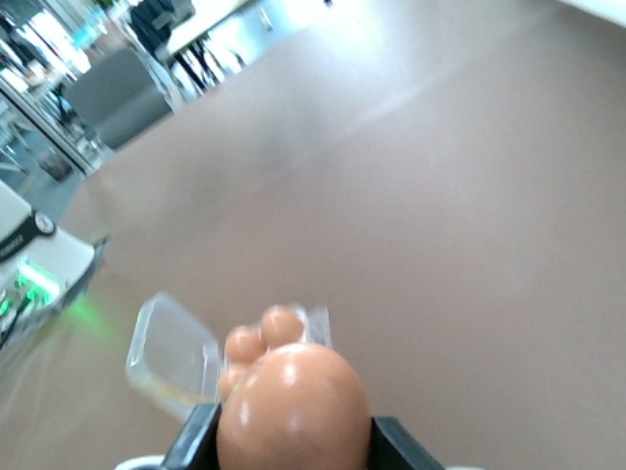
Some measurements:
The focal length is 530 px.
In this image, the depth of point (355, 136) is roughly 809 millimeters.
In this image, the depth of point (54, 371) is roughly 822 millimeters.
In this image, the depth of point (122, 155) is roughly 1556 millimeters.
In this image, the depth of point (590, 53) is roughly 614 millimeters.
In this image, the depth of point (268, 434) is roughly 131 millimeters.
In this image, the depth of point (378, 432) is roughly 141 millimeters.
